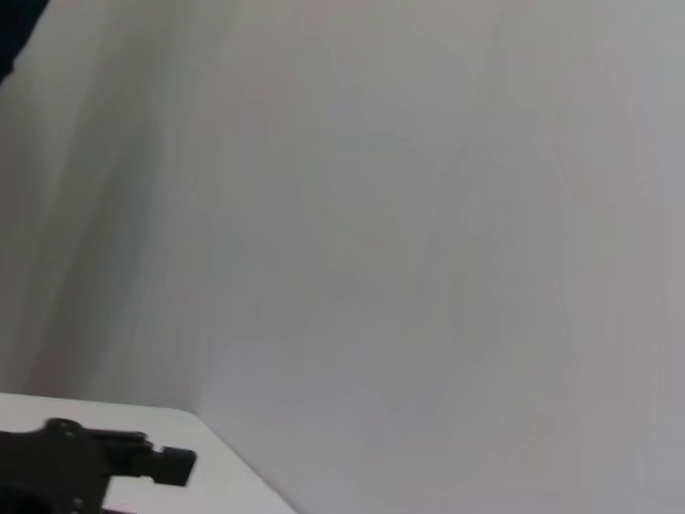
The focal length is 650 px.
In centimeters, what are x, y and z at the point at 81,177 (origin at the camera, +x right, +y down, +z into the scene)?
(-46.8, -14.2, 114.3)

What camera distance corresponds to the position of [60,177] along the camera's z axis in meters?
1.17

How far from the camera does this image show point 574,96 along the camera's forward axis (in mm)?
448

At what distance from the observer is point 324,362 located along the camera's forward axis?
597 millimetres

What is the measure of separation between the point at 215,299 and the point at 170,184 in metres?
0.22

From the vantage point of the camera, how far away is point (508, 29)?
506mm

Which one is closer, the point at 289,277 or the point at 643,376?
the point at 643,376

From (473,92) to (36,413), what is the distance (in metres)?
0.54

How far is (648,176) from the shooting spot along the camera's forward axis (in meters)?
0.39

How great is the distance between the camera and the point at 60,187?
1.17 metres

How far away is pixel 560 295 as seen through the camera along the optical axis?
1.371 ft

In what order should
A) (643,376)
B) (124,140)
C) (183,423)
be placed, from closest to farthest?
(643,376)
(183,423)
(124,140)

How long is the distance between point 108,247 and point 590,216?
79.4cm

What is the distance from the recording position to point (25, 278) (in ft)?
3.86

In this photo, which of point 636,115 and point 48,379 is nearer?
point 636,115

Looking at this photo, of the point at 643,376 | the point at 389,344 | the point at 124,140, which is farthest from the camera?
the point at 124,140

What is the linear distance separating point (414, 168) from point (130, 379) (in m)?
0.55

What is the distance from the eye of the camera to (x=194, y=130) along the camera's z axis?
0.87m

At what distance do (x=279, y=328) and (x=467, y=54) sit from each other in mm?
318

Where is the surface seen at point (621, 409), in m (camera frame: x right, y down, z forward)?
(0.157, 0.088, 0.379)

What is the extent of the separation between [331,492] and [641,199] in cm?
34.6

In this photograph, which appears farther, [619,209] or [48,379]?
[48,379]

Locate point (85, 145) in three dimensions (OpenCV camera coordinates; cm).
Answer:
(-46.7, -20.1, 115.5)
